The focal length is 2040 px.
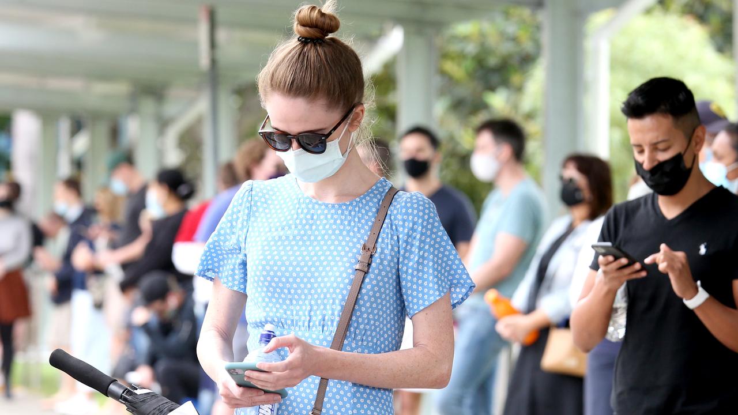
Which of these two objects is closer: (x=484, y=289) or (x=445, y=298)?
(x=445, y=298)

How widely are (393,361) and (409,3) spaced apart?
456 inches

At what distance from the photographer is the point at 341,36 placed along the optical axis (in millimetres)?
4887

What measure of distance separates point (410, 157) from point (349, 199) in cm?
784

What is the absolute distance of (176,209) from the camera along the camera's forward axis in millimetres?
15039

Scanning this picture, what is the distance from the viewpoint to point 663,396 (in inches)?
238

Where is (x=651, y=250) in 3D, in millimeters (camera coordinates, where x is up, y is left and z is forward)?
(-129, -850, 6137)

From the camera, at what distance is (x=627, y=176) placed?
70.8 feet

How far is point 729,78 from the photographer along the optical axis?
70.6 ft

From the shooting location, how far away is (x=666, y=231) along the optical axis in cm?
613

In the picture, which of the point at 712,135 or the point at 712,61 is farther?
the point at 712,61

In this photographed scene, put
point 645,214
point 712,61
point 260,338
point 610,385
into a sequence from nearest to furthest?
point 260,338
point 645,214
point 610,385
point 712,61

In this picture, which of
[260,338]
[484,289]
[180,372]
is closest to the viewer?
[260,338]

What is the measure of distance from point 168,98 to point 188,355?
12744 mm

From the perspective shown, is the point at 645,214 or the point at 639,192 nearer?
the point at 645,214

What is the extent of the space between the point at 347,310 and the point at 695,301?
1.74 metres

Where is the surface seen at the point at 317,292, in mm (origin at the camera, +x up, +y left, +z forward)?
(-187, 114, 4484)

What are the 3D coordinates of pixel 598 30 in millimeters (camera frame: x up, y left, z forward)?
(1271, -1648, 14656)

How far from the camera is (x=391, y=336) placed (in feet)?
15.0

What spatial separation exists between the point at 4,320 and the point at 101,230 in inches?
85.7

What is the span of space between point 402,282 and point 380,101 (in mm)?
28484

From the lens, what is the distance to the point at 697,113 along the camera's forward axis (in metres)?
6.34

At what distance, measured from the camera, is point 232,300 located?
15.7ft
